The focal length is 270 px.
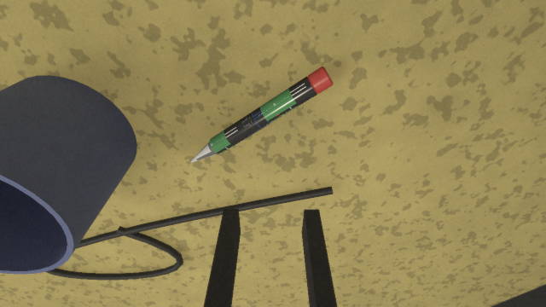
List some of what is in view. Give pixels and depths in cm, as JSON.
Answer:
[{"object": "mug", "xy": [55, 167], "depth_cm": 12.9}, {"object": "marker", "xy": [267, 113], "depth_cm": 17.3}]

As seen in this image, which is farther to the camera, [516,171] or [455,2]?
[516,171]

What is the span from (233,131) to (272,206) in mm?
92

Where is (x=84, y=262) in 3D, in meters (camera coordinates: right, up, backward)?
(-0.204, -0.118, -0.288)

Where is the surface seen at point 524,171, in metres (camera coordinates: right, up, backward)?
(0.211, -0.015, -0.224)

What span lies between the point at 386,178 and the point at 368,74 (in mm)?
96

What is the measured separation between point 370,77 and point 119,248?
286 mm

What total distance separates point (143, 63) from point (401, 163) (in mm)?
201

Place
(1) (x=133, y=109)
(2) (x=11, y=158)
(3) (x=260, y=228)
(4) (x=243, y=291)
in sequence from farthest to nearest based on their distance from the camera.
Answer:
(4) (x=243, y=291)
(3) (x=260, y=228)
(1) (x=133, y=109)
(2) (x=11, y=158)

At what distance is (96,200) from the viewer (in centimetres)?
15.3

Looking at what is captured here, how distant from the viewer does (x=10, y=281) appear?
308mm

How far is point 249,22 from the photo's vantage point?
153mm

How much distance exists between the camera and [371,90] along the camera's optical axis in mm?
179

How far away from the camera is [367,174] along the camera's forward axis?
22.2cm

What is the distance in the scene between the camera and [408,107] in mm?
187

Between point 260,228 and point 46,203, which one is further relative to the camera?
point 260,228

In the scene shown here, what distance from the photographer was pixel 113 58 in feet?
0.54

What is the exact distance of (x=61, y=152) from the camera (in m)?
0.14
